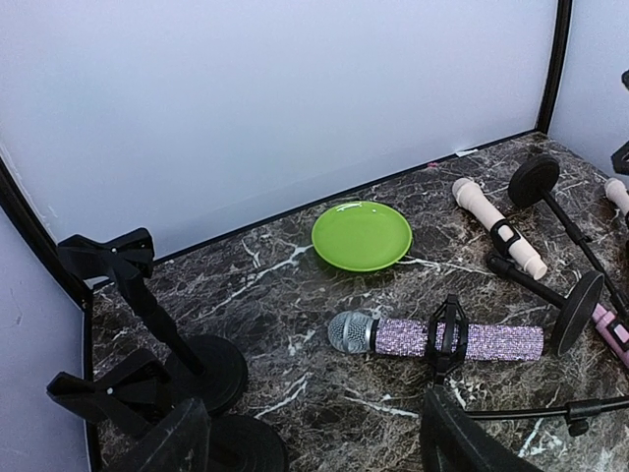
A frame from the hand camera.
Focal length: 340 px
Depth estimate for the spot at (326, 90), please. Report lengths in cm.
I'd say 50.2cm.
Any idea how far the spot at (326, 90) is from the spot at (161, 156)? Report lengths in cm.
I get 27.5cm.
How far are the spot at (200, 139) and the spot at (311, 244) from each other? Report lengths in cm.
Somewhere around 23.2cm.
